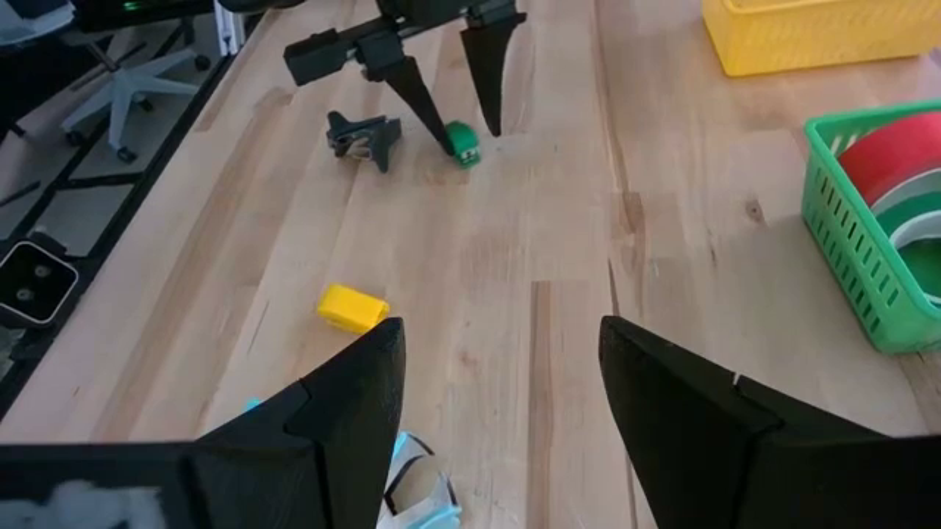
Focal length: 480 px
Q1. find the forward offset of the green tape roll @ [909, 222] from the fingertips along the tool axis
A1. about 4.2 in

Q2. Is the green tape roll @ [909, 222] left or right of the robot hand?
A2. right

